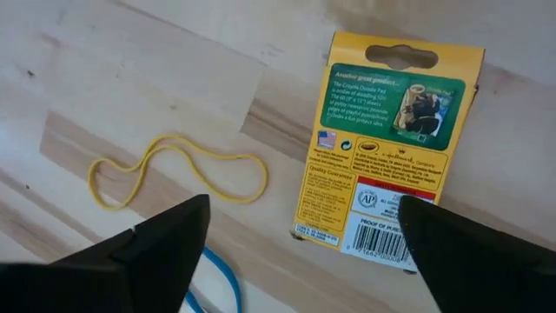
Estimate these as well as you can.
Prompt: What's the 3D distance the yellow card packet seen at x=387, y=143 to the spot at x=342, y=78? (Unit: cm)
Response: 3.9 cm.

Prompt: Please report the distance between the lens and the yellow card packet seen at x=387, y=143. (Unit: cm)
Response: 14.0 cm.

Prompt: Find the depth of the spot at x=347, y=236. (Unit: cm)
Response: 15.2 cm.

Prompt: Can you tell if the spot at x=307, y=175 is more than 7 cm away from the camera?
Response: Yes.

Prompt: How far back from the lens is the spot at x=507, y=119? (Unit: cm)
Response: 13.7 cm.

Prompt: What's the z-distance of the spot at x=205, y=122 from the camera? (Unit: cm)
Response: 18.1 cm.

